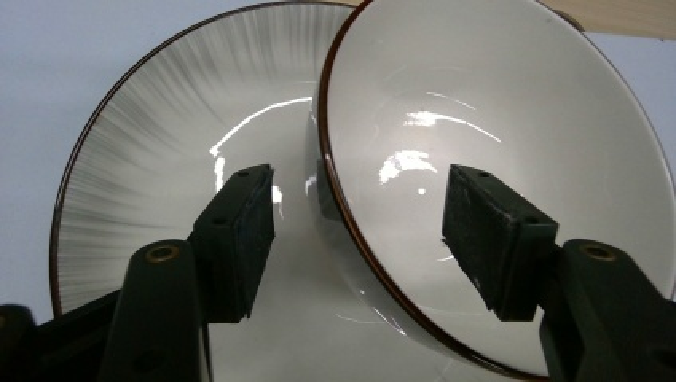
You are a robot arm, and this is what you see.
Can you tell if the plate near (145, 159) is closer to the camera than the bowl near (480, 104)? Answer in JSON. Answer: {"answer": true}
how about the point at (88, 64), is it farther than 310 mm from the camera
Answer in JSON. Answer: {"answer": false}
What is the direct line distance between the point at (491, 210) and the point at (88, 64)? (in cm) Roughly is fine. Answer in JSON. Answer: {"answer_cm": 16}
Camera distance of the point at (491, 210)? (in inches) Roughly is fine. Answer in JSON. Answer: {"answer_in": 3}
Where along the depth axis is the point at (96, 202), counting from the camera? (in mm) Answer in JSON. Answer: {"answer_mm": 103}
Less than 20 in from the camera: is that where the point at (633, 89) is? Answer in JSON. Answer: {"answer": true}
